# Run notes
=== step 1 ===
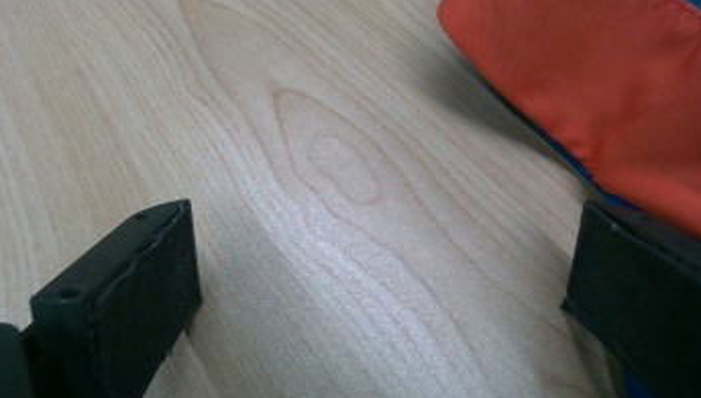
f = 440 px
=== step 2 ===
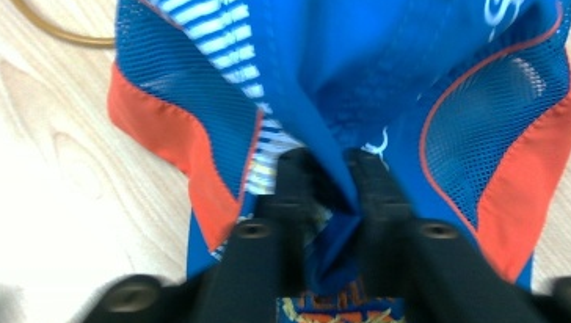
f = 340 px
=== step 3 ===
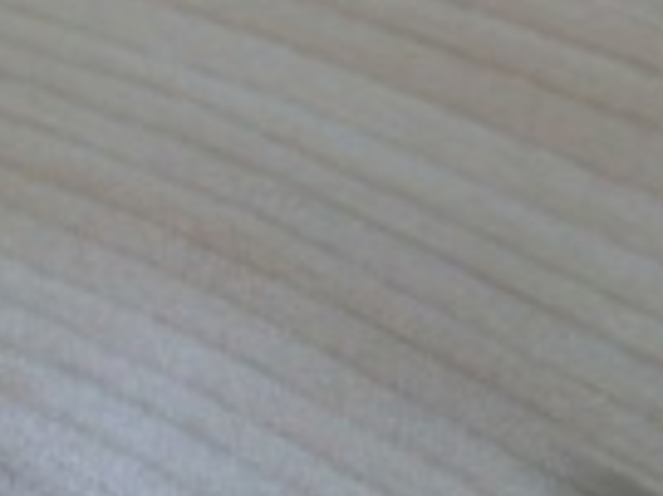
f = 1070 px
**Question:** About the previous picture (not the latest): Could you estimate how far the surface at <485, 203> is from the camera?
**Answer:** 14.5 cm

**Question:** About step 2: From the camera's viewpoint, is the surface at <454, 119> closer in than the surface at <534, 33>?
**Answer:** No

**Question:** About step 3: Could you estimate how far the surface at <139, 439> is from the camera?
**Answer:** 10.7 cm

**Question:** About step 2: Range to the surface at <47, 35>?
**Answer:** 19.6 cm

